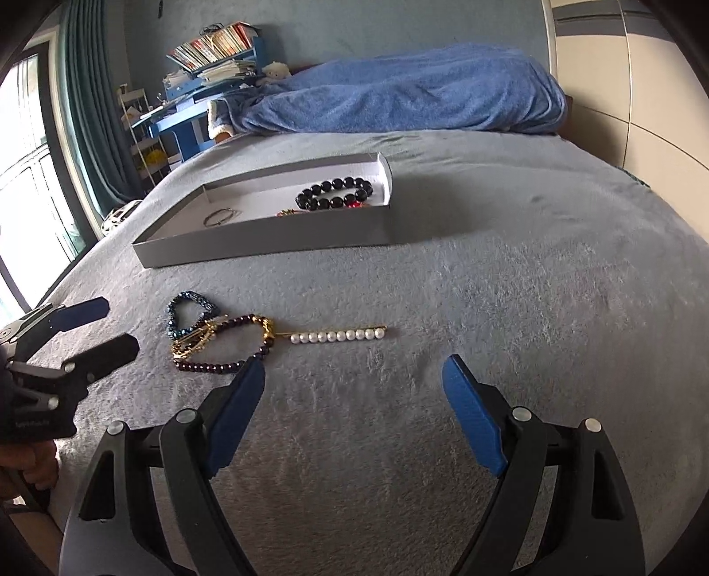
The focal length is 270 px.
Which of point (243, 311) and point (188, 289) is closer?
point (243, 311)

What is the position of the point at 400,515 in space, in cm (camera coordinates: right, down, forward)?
(1.9, 8.8, 7.8)

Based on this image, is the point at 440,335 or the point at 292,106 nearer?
the point at 440,335

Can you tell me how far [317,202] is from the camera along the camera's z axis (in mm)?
286

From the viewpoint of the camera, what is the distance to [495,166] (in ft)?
1.25

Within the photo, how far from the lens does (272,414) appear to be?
12.2cm

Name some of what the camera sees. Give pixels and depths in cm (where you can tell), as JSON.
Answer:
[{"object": "window", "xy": [27, 177]}, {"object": "grey tray", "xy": [266, 235], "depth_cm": 22.3}, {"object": "black bead bracelet", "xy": [335, 194]}, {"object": "blue bead bracelet", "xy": [188, 313]}, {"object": "pearl pin", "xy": [339, 336], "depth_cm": 15.4}, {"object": "dark purple bracelet", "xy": [222, 366]}]

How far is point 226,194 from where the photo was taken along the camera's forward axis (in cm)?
38.3

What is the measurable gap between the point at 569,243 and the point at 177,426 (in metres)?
0.31

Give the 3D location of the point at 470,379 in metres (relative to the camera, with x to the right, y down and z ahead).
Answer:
(0.044, 0.033, 0.090)

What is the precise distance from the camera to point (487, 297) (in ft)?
0.54

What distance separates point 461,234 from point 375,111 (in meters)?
0.79

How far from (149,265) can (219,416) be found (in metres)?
0.27

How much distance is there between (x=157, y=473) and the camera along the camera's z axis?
9.1 cm

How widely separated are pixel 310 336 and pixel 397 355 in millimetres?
51

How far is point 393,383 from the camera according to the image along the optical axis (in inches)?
5.09

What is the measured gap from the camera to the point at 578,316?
13.7 centimetres

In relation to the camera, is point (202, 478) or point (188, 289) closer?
point (202, 478)
